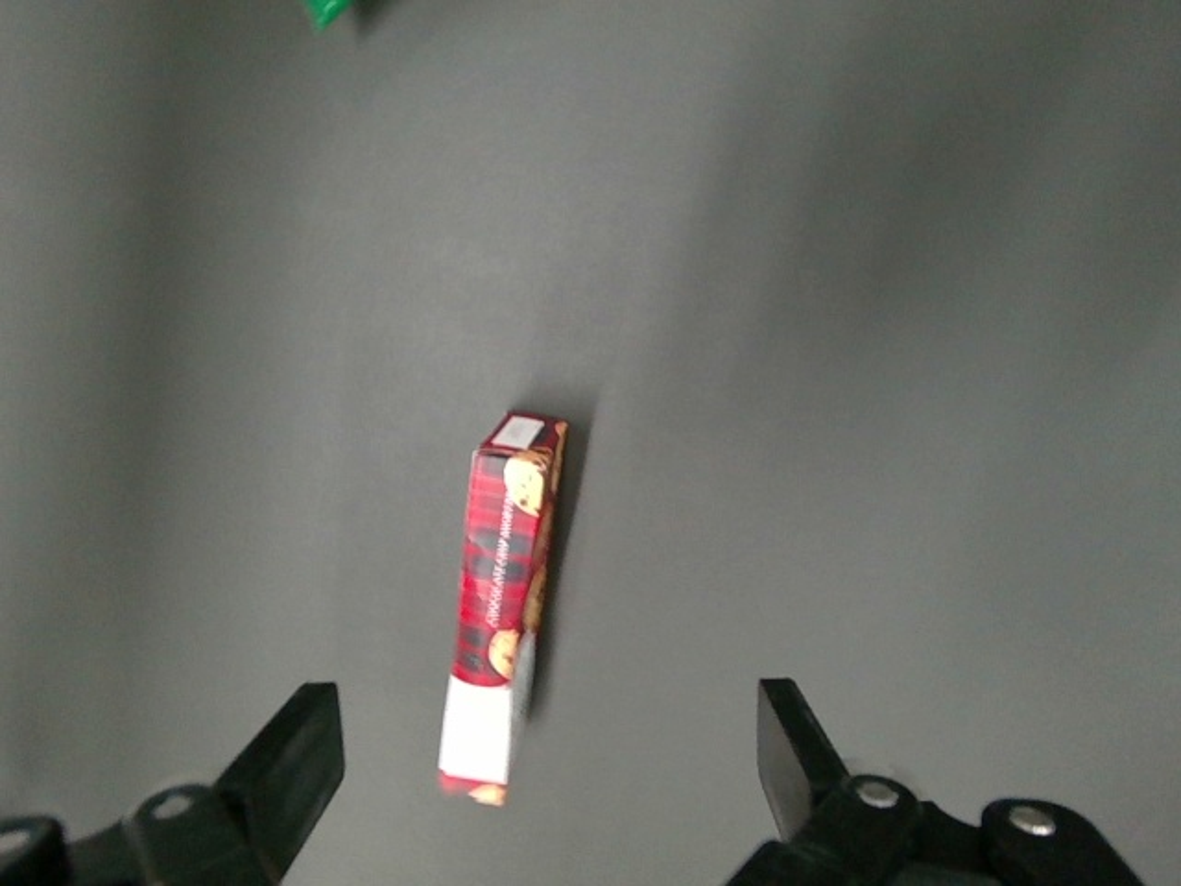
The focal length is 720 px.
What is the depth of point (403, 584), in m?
0.512
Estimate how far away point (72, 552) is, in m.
0.518
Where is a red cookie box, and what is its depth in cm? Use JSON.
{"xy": [502, 593], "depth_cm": 40.8}
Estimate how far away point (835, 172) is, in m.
0.414
